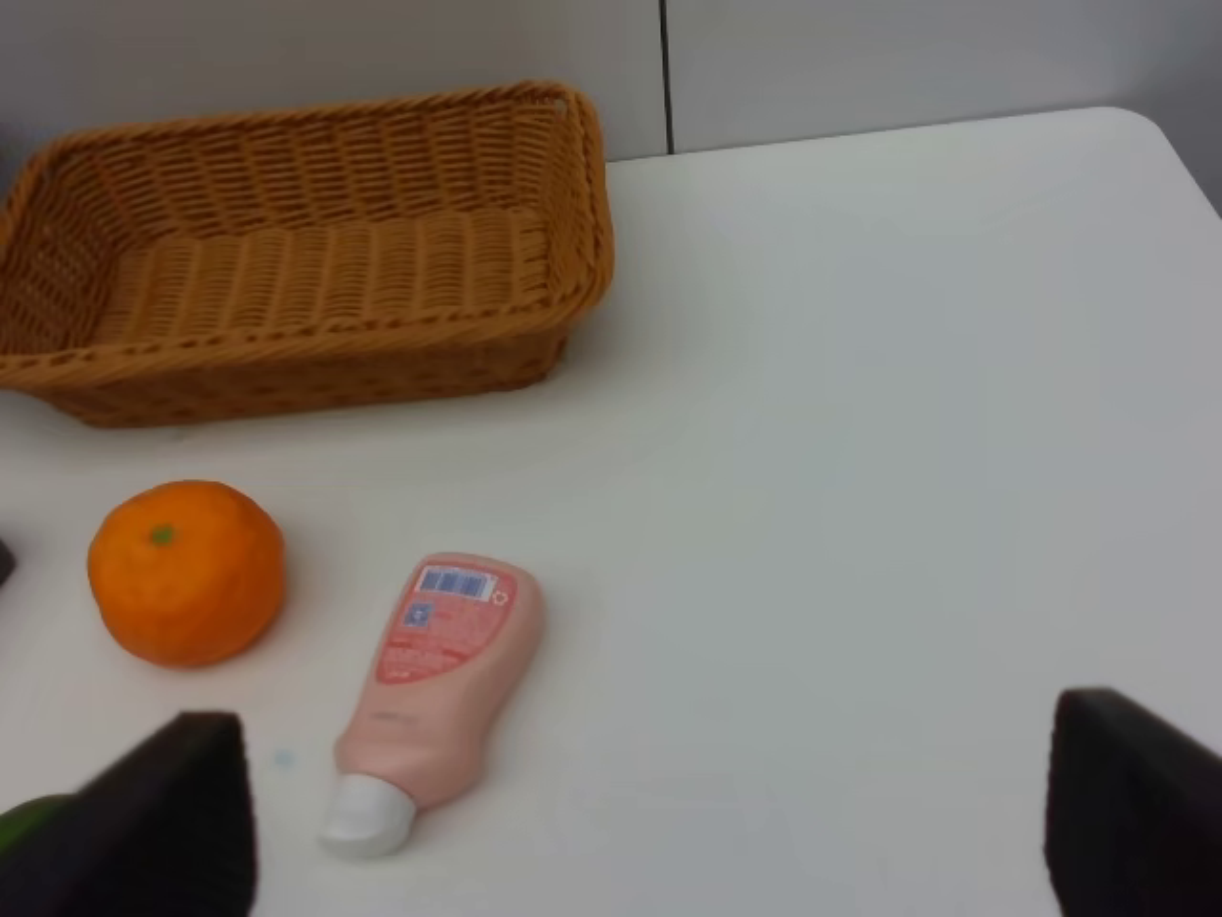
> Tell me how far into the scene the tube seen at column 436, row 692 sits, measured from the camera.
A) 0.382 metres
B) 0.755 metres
A) 0.382 metres
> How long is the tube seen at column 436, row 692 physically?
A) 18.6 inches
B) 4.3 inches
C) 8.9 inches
B) 4.3 inches
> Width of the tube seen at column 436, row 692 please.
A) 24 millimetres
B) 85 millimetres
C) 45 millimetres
C) 45 millimetres
